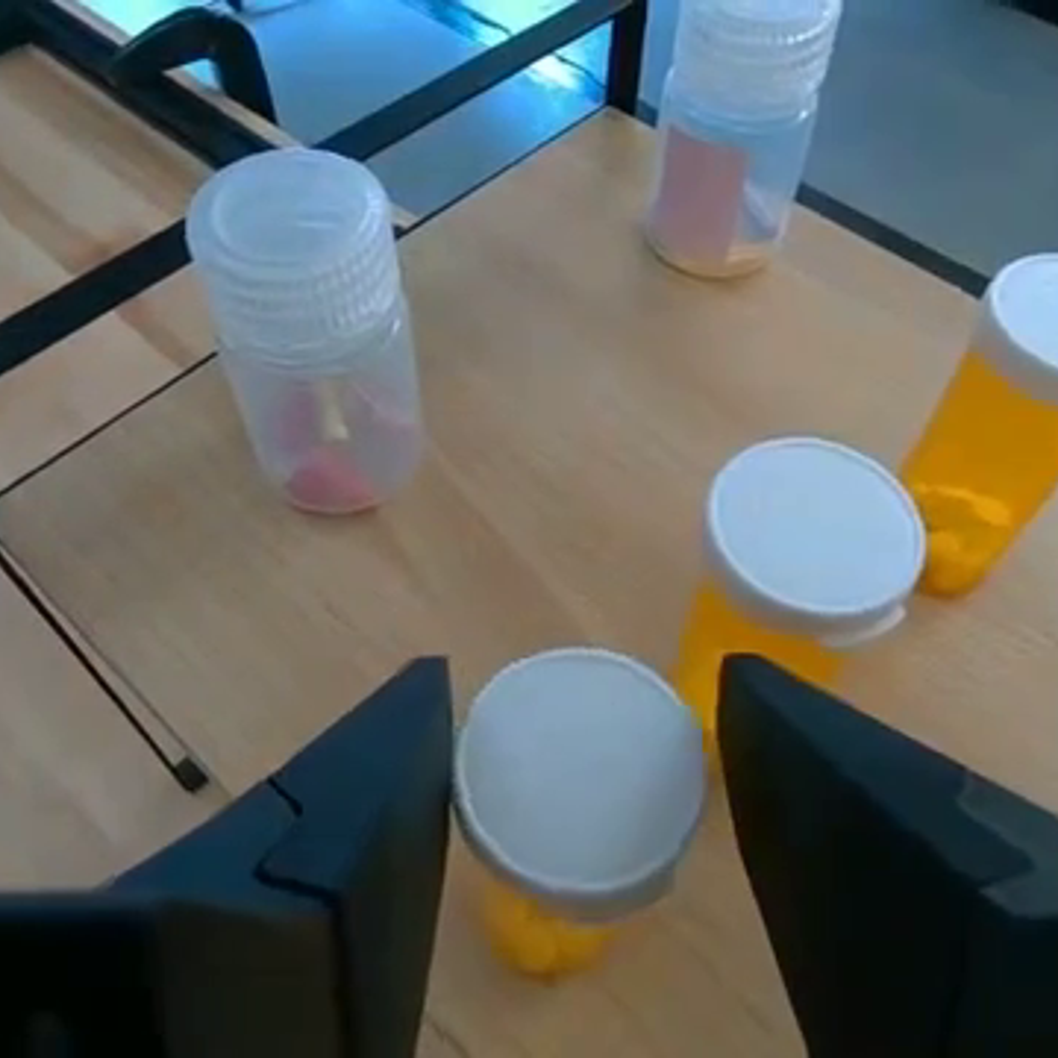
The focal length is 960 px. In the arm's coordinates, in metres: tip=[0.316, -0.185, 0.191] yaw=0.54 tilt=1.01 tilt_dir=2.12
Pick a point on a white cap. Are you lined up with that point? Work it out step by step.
White cap: at (580, 777)
Going straight down, the gripper lands at: (603, 692)
Offset right in the image ~ -0.004 m
Offset up in the image ~ -0.014 m
Image right, in the arm's axes = (cos(yaw), sin(yaw)) = (cos(0.54), sin(0.54)) = (0.858, 0.514)
Image up, in the arm's axes = (-sin(yaw), cos(yaw)) = (-0.514, 0.858)
Move = offset right * image right + offset up * image up = -0.004 * (0.858, 0.514) + (-0.014) * (-0.514, 0.858) = (0.004, -0.014) m
New position = tip + move = (0.316, -0.185) + (0.004, -0.014) = (0.320, -0.199) m
Distance to move = sqrt(0.004**2 + (-0.014)**2) = 0.015 m
Lined up (within 0.02 m)? 0.015 < 0.02, so yes
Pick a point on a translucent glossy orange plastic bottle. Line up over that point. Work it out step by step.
Translucent glossy orange plastic bottle: at (815, 527)
Going straight down, the gripper lands at: (603, 692)
Offset right in the image ~ 0.026 m
Offset up in the image ~ 0.017 m
Image right, in the arm's axes = (cos(yaw), sin(yaw)) = (cos(0.54), sin(0.54)) = (0.858, 0.514)
Image up, in the arm's axes = (-sin(yaw), cos(yaw)) = (-0.514, 0.858)
Move = offset right * image right + offset up * image up = 0.026 * (0.858, 0.514) + 0.017 * (-0.514, 0.858) = (0.014, 0.028) m
New position = tip + move = (0.316, -0.185) + (0.014, 0.028) = (0.330, -0.157) m
Distance to move = sqrt(0.014**2 + 0.028**2) = 0.031 m
Lined up before moving (within 0.02 m)? 0.031 >= 0.02, so no
